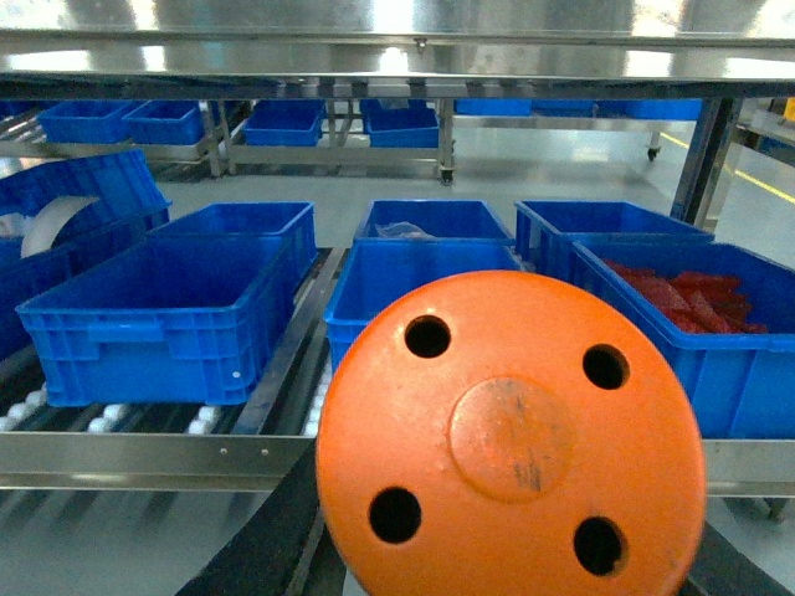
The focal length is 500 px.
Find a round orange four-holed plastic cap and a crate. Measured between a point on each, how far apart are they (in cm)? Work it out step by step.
Round orange four-holed plastic cap: pixel (509, 443), depth: about 7.4 cm
Crate: pixel (178, 322), depth: about 69.7 cm
Offset in the image plane: about 33.7 cm
Depth offset = 69.7 - 7.4 = 62.3 cm
Distance = sqrt(offset in the image plane^2 + depth offset^2) = sqrt(33.7^2 + 62.3^2) = 70.8 cm
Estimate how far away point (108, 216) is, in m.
1.20
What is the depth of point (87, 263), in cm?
110.7
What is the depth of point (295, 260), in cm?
121.3
